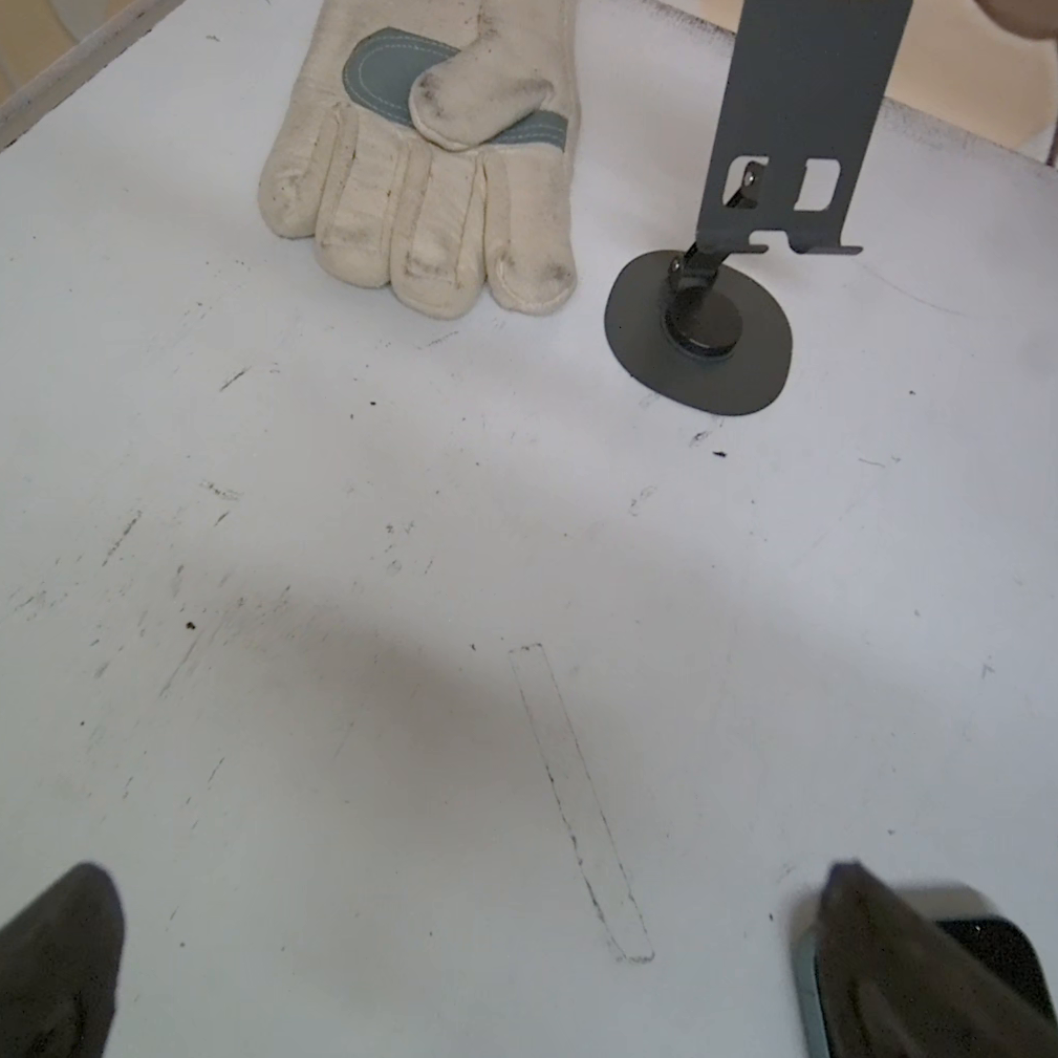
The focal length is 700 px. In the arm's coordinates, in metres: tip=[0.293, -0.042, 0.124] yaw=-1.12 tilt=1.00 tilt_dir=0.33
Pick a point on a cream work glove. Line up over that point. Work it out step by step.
Cream work glove: pixel (402, 208)
Spot straight below the gripper: (397, 918)
Offset right in the picture: about -0.012 m
Offset up in the picture: about 0.239 m
Picture right, in the arm's axes = (cos(yaw), sin(yaw)) = (cos(-1.12), sin(-1.12)) = (0.436, -0.900)
Picture up, in the arm's axes = (-sin(yaw), cos(yaw)) = (0.900, 0.436)
Move = offset right * picture right + offset up * picture up = -0.012 * (0.436, -0.900) + 0.239 * (0.900, 0.436) = (0.210, 0.115) m
New position = tip + move = (0.293, -0.042) + (0.210, 0.115) = (0.503, 0.073) m
Length of the move = sqrt(0.210^2 + 0.115^2) = 0.239 m
Already lined up (within 0.02 m)? 0.239 >= 0.02, so no
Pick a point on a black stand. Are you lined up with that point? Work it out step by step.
Black stand: pixel (695, 321)
Spot straight below the gripper: (397, 918)
Offset right in the picture: about 0.116 m
Offset up in the picture: about 0.208 m
Picture right, in the arm's axes = (cos(yaw), sin(yaw)) = (cos(-1.12), sin(-1.12)) = (0.436, -0.900)
Picture up, in the arm's axes = (-sin(yaw), cos(yaw)) = (0.900, 0.436)
Move = offset right * picture right + offset up * picture up = 0.116 * (0.436, -0.900) + 0.208 * (0.900, 0.436) = (0.238, -0.014) m
New position = tip + move = (0.293, -0.042) + (0.238, -0.014) = (0.531, -0.056) m
Length of the move = sqrt(0.238^2 + (-0.014)^2) = 0.238 m
Lined up (within 0.02 m)? 0.238 >= 0.02, so no
